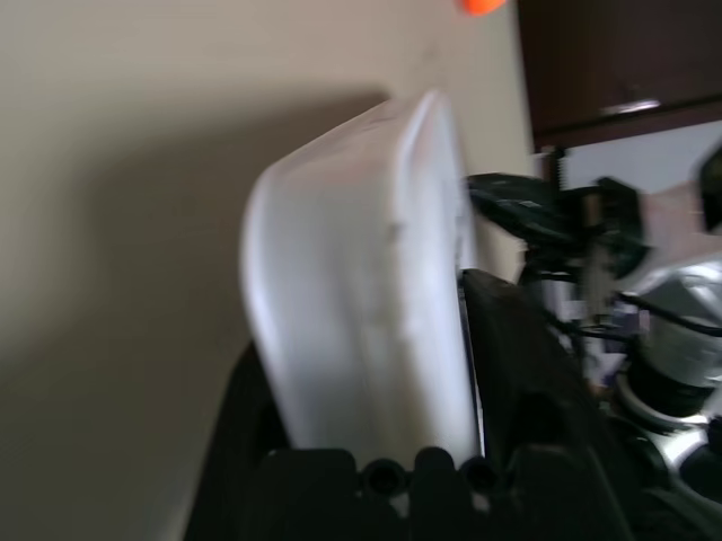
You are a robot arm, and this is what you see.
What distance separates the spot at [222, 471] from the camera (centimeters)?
Around 6.8 cm
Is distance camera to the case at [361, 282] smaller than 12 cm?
Yes
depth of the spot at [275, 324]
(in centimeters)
Around 7.7 cm
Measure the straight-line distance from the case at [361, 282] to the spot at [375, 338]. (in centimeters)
Around 1.0 cm
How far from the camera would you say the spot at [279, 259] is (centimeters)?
Around 7.7 cm
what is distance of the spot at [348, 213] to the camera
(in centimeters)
Around 7.5 cm
